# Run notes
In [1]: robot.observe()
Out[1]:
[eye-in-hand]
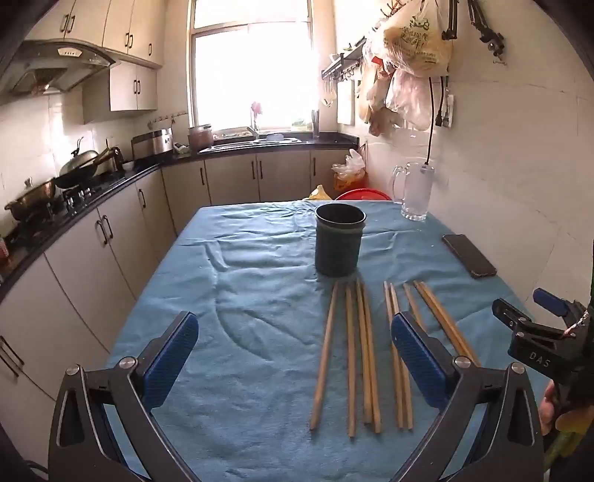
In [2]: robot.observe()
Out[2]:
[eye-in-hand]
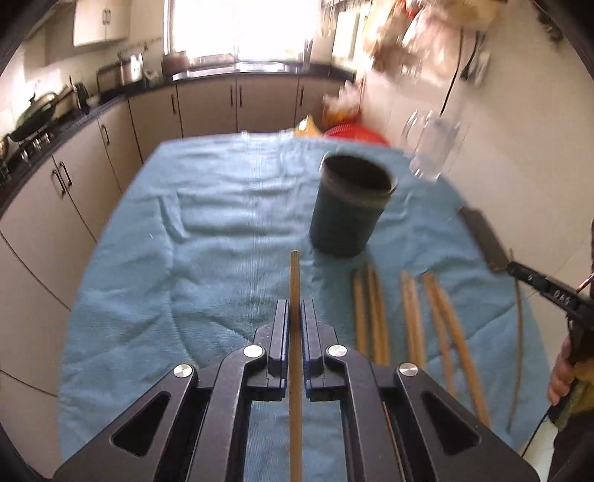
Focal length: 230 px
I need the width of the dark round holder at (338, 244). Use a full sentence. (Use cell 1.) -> The dark round holder at (338, 244) measures 7.3 centimeters across.
